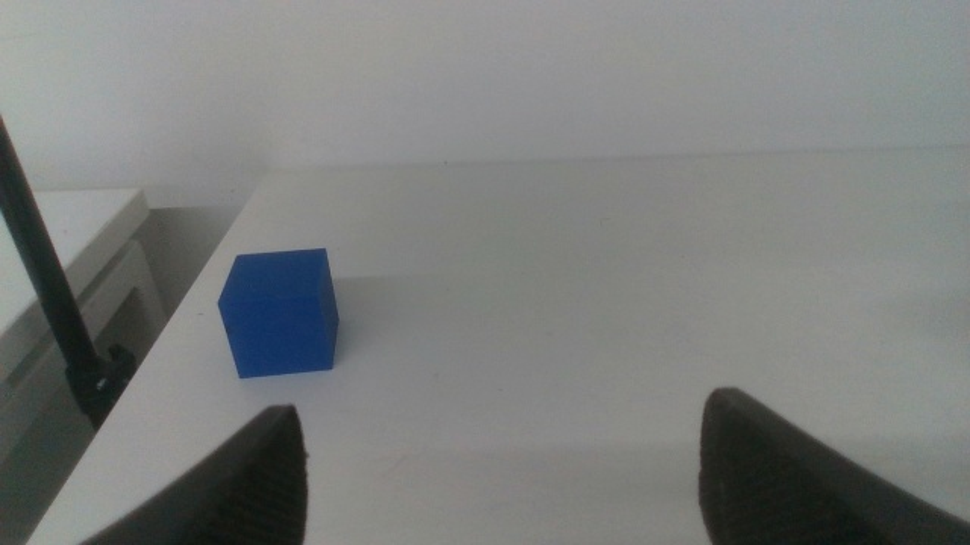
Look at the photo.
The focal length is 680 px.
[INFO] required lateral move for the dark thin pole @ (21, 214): Left
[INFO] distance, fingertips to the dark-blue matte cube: 26.9 centimetres
